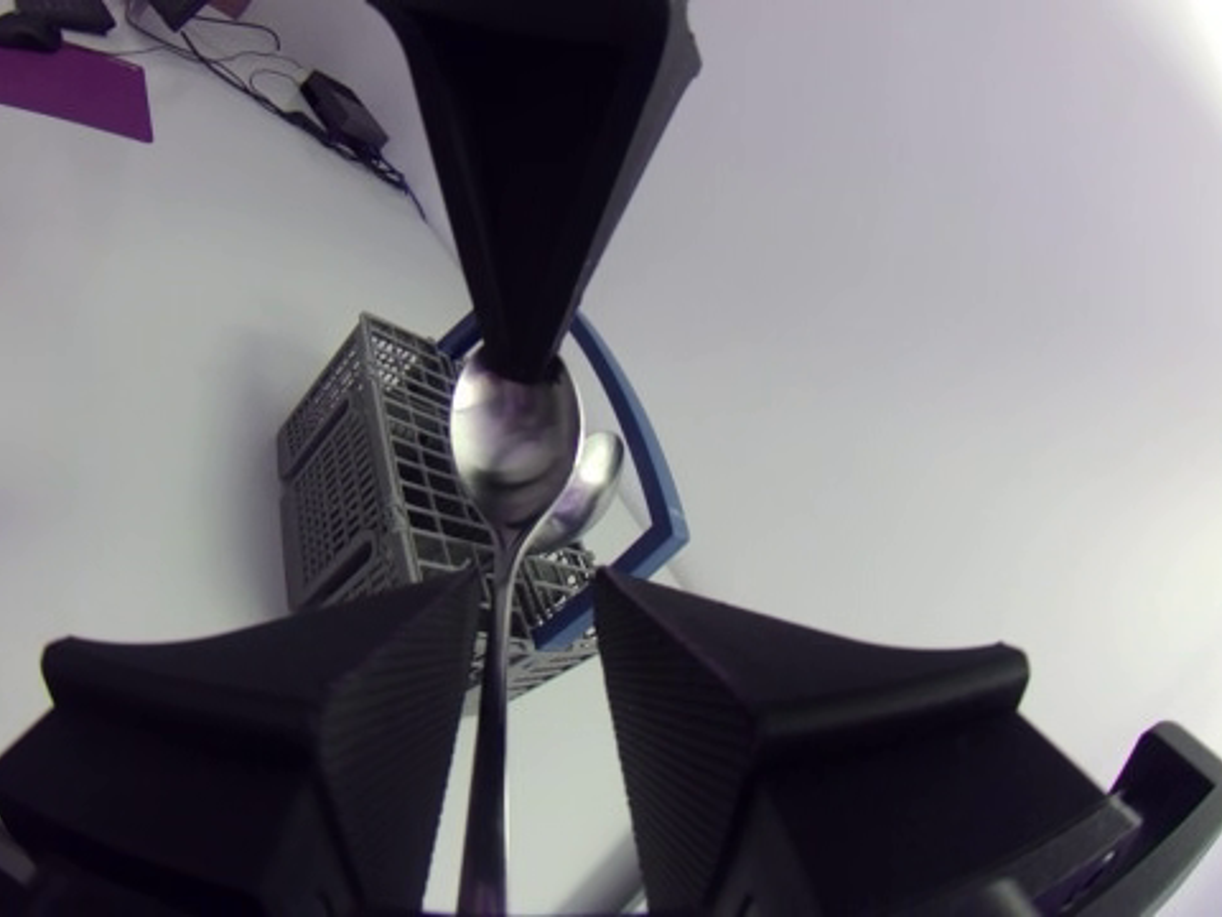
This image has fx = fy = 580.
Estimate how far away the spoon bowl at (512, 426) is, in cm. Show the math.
Physical size: about 3.0 cm
Edges: (498, 529), (522, 383)
Apparent size = sqrt((522 - 498)^2 + (529 - 383)^2) = 148 px
Distance from the camera = focal length * physical size / apparent size = 580 * 3.0 / 148 = 11.8 cm
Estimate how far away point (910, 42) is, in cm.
60.2
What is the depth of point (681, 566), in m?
0.782
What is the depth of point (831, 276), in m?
0.689
